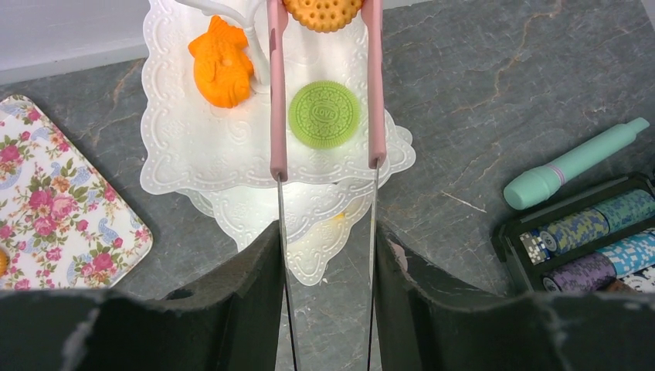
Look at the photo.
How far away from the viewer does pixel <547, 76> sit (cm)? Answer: ~49.7 cm
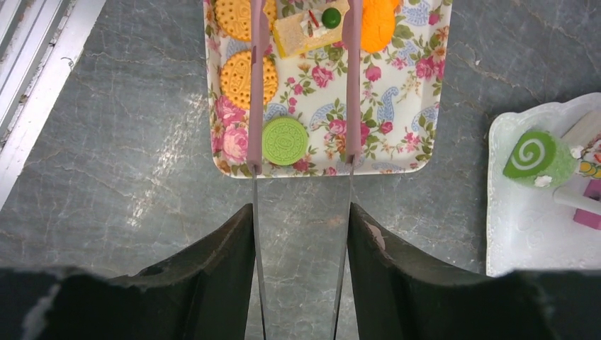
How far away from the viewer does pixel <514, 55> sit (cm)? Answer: ~31.6 cm
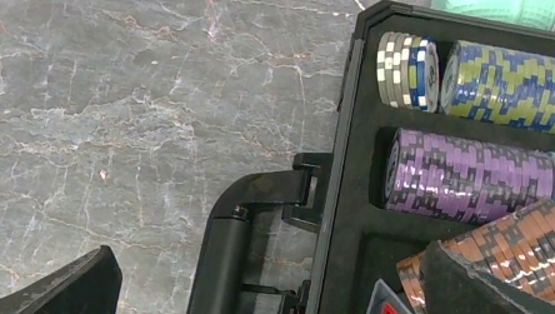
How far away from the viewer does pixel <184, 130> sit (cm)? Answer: ~31.5 cm
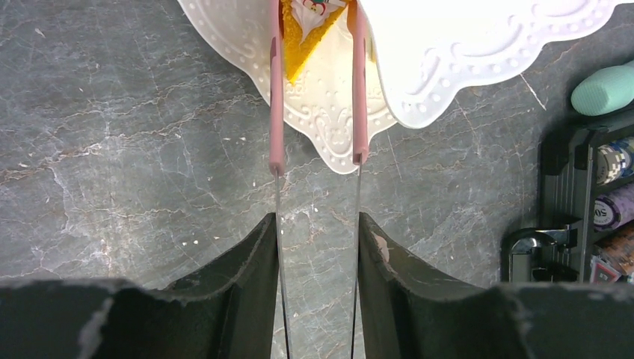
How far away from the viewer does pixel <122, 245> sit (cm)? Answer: ~20.2 cm
